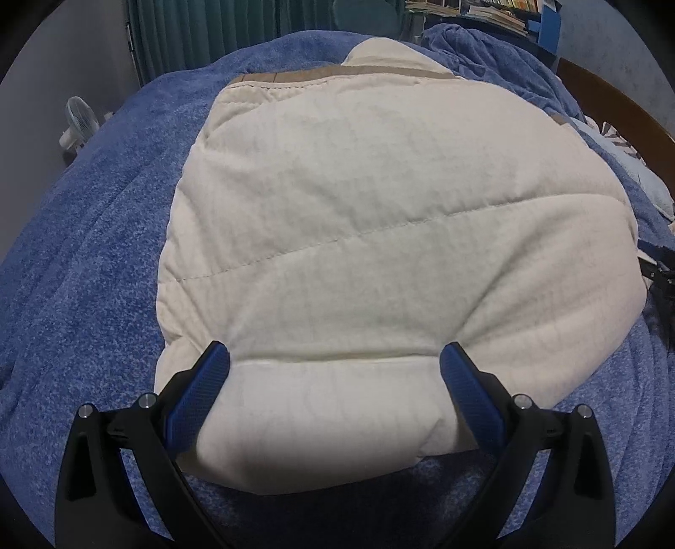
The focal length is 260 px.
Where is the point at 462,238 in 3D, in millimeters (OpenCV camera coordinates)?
(58, -17, 108)

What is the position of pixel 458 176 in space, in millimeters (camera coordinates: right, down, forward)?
(62, -50, 113)

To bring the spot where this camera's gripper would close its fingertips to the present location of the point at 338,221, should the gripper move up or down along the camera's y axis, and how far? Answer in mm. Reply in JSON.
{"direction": "up", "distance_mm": 60}

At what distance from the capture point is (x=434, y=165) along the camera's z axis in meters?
0.115

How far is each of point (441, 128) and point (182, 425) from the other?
18.2 cm

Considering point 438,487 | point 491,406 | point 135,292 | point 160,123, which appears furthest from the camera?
point 160,123

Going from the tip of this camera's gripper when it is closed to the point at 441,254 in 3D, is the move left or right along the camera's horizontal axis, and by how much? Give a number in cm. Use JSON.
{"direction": "right", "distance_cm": 4.8}

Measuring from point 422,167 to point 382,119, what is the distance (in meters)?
0.042

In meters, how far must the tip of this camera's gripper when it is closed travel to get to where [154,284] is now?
0.118

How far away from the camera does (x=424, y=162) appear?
116mm

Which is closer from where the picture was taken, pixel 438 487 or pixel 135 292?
pixel 438 487

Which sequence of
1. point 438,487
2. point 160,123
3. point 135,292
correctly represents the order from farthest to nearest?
1. point 160,123
2. point 135,292
3. point 438,487

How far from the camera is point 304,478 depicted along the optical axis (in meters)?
0.080

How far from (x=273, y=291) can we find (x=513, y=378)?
0.122 meters

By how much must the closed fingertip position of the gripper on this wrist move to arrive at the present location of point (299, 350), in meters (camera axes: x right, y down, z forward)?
(-0.015, -0.002, -0.021)

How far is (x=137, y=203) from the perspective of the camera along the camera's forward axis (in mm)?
188

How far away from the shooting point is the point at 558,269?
10.0cm

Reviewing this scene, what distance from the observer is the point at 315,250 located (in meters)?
0.116

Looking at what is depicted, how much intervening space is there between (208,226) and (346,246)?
0.077 meters

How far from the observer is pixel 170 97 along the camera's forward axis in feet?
1.335

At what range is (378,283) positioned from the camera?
0.363 ft

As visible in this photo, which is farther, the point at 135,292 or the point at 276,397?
the point at 135,292

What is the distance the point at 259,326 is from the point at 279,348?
1.3 cm

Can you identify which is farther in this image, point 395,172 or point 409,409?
point 395,172

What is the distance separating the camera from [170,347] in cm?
11.1

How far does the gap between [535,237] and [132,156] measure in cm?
39.5

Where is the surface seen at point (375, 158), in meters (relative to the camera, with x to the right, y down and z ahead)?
(0.020, -0.059, 0.119)
